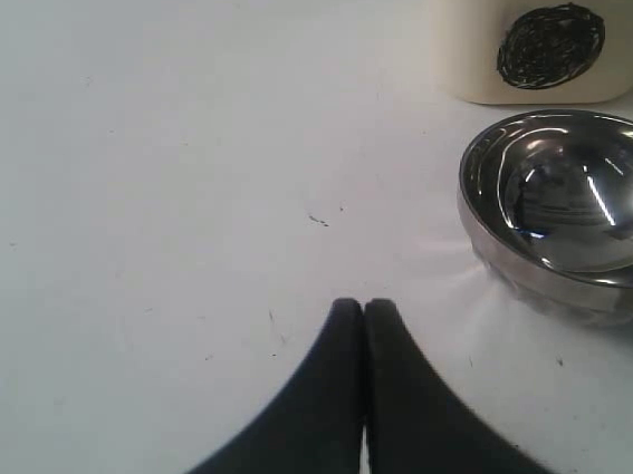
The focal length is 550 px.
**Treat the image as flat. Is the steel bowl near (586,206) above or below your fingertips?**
Above

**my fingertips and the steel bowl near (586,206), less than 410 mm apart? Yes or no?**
Yes

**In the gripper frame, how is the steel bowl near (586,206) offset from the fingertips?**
Right 108 mm, then down 27 mm, then forward 143 mm

